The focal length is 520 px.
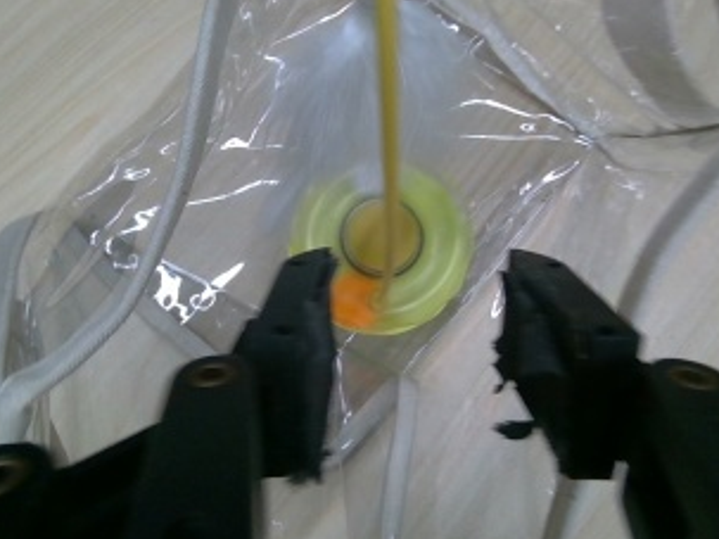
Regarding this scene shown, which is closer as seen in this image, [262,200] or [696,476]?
[696,476]

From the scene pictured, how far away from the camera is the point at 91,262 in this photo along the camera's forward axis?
278mm

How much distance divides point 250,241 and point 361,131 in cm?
8.9

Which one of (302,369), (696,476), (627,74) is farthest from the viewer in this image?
(627,74)

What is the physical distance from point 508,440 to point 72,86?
1.030ft

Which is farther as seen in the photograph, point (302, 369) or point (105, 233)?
point (105, 233)

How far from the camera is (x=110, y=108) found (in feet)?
0.953

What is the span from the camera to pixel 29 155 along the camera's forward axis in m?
0.285

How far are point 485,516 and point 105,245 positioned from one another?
0.824 feet

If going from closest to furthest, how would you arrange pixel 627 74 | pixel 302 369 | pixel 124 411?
pixel 302 369 → pixel 124 411 → pixel 627 74

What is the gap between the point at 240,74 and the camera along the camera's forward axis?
0.967ft

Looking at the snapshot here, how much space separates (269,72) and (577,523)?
0.305 m

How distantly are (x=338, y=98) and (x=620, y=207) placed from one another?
0.586 ft

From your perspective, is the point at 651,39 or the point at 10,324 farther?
the point at 10,324

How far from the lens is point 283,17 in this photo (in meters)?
0.299

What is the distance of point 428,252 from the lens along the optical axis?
232 millimetres

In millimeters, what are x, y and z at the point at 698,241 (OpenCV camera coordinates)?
(203, -17, 300)

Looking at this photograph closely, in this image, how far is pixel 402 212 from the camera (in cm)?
23.4

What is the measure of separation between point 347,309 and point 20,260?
18.4cm

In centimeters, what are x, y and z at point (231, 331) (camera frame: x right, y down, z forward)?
(-6.8, 3.3, 27.7)

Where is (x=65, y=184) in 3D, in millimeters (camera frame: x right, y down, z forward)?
(-162, -47, 284)

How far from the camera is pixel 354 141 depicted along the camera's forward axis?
0.964 ft

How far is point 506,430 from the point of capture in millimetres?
278
